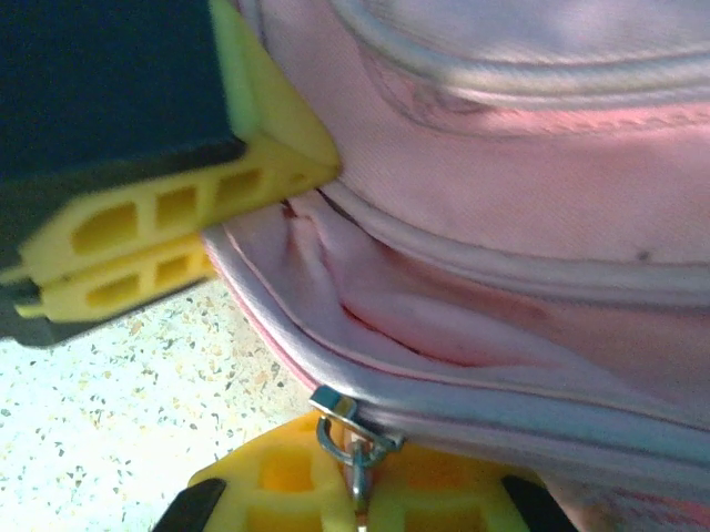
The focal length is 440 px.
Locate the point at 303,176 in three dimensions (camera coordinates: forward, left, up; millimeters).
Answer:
(88, 11, 19)

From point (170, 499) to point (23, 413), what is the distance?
6.8 cm

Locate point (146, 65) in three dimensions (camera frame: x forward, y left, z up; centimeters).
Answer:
(6.2, 3.0, 3.0)

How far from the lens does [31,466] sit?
15.8 centimetres

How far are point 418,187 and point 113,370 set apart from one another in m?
0.133

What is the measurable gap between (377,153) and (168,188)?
57mm

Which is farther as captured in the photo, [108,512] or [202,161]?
[108,512]

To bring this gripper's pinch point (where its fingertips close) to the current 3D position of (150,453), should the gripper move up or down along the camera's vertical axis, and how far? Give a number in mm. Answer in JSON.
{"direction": "down", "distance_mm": 30}

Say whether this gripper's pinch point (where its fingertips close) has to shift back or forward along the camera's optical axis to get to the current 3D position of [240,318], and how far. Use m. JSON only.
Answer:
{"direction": "forward", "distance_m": 0.066}

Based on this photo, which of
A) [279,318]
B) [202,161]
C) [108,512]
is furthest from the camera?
[108,512]

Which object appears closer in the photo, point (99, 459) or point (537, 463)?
point (537, 463)

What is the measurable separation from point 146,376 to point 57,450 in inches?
1.66

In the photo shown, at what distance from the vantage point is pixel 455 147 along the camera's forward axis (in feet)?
0.348

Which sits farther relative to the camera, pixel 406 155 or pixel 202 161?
pixel 406 155

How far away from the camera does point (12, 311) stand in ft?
0.220

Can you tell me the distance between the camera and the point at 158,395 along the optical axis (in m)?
0.157

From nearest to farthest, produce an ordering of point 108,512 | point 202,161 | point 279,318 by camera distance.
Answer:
point 202,161 < point 279,318 < point 108,512

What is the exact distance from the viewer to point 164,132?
0.059 meters

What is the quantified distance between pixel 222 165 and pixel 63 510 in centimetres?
15.6

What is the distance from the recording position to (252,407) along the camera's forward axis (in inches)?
5.95

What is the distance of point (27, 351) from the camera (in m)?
0.169

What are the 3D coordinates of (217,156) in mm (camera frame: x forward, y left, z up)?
(65, 21, 17)

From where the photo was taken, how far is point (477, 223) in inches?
4.01

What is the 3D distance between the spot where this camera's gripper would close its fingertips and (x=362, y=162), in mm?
63

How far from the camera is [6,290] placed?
61mm

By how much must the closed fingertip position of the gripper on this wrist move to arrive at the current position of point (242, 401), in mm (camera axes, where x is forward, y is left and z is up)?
(59, 41, -12)
